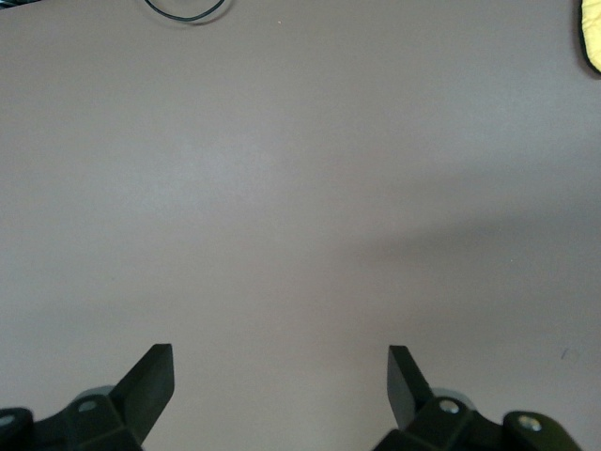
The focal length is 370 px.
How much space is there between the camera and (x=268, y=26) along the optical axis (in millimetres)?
538

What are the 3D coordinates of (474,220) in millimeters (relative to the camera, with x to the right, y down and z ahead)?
(264, -14, 560)

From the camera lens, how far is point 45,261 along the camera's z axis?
24.15 inches

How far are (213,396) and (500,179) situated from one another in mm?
590

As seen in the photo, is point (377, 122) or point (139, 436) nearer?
point (139, 436)

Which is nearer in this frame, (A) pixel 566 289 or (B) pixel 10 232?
(A) pixel 566 289

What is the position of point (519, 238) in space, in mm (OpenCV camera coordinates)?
(335, 13, 559)

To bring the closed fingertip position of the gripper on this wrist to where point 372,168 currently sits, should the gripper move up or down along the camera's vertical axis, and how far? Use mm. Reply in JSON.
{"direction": "up", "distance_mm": 155}

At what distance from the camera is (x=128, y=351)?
2.062 feet

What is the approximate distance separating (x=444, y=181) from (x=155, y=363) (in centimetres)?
51.4

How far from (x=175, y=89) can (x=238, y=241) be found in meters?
0.26

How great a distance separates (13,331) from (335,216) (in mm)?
599

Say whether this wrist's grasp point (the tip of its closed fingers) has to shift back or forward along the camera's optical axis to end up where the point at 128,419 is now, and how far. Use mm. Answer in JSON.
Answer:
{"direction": "back", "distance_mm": 49}

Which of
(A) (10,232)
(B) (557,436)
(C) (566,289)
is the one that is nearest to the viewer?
(B) (557,436)

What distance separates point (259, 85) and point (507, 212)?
426 mm

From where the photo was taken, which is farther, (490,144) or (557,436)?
(490,144)

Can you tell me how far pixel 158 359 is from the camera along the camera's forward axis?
0.14 meters

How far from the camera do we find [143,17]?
1.795 feet

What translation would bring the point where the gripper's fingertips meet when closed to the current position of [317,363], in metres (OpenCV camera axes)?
(0.034, 0.162, 0.445)

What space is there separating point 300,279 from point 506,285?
327 mm

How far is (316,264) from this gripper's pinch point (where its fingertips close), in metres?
0.42

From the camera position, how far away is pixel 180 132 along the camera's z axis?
1.865 feet

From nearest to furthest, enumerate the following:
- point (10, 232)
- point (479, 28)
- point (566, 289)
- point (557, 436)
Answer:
1. point (557, 436)
2. point (479, 28)
3. point (566, 289)
4. point (10, 232)

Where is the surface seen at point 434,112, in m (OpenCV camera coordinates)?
(0.195, -0.175, 0.541)

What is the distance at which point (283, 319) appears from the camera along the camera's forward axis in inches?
23.70

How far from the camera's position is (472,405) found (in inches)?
23.75

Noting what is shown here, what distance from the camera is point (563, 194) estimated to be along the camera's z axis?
0.55 meters
